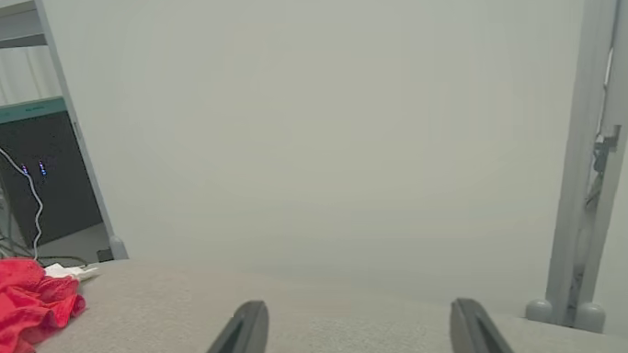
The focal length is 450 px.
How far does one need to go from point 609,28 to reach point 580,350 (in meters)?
0.402

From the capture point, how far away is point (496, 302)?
27.38 inches

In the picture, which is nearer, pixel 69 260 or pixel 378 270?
pixel 378 270

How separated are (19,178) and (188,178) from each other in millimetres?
1191

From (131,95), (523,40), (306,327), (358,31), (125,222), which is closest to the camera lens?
(306,327)

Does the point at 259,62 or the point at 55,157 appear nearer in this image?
the point at 259,62

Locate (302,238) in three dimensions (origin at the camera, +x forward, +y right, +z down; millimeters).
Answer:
(860, -23, 117)

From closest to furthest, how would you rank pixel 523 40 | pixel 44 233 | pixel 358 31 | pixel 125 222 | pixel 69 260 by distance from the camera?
pixel 523 40, pixel 358 31, pixel 125 222, pixel 69 260, pixel 44 233

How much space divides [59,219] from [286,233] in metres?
1.451

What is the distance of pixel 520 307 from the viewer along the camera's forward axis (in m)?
0.677

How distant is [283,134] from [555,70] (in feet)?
1.411

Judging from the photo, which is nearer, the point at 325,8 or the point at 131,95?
the point at 325,8

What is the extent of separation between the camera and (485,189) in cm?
66.9

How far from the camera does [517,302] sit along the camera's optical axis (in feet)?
2.234

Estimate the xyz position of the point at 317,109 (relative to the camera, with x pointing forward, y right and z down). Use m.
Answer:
(0.775, 0.006, -0.104)

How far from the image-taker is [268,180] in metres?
0.864

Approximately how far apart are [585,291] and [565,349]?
0.343m

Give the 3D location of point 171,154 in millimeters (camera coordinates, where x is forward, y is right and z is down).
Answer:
(965, -285, -38)

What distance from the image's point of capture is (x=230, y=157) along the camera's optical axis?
0.892 meters

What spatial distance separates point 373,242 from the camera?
30.89 inches

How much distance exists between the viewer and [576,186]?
60.7 centimetres

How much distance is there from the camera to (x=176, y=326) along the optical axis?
0.444 meters

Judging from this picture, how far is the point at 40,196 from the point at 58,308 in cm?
159.9
